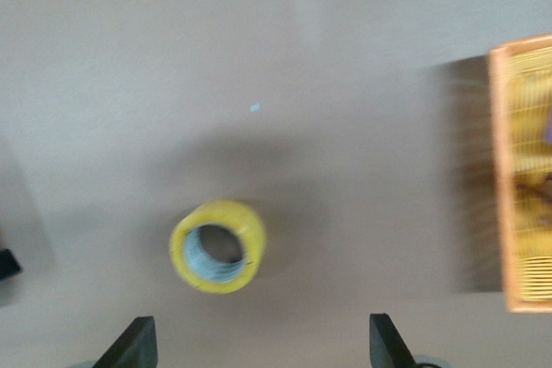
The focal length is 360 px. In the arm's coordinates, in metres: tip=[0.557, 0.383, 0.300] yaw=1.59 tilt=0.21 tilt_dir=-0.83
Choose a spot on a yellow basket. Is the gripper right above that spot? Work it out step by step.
Yellow basket: at (544, 278)
Going straight down, the gripper lands at: (315, 174)
Offset right in the picture ≈ 0.263 m
Offset up in the picture ≈ -0.107 m
Picture right, in the arm's axes = (cos(yaw), sin(yaw)) = (cos(1.59), sin(1.59)) = (-0.019, 1.000)
Picture up, in the arm's axes = (-sin(yaw), cos(yaw)) = (-1.000, -0.019)
Move = offset right * picture right + offset up * picture up = 0.263 * (-0.019, 1.000) + (-0.107) * (-1.000, -0.019) = (0.102, 0.265) m
Goal = tip + move = (0.557, 0.383) + (0.102, 0.265) = (0.659, 0.648) m
Length of the move = sqrt(0.102^2 + 0.265^2) = 0.284 m
Lined up (within 0.02 m)? 0.284 >= 0.02, so no
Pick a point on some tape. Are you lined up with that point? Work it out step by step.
Tape: at (209, 275)
Going straight down, the gripper lands at: (315, 174)
Offset right in the picture ≈ -0.134 m
Offset up in the picture ≈ -0.129 m
Picture right, in the arm's axes = (cos(yaw), sin(yaw)) = (cos(1.59), sin(1.59)) = (-0.019, 1.000)
Picture up, in the arm's axes = (-sin(yaw), cos(yaw)) = (-1.000, -0.019)
Move = offset right * picture right + offset up * picture up = -0.134 * (-0.019, 1.000) + (-0.129) * (-1.000, -0.019) = (0.132, -0.132) m
Goal = tip + move = (0.557, 0.383) + (0.132, -0.132) = (0.689, 0.251) m
Length of the move = sqrt(0.132^2 + (-0.132)^2) = 0.187 m
Lined up (within 0.02 m)? 0.187 >= 0.02, so no
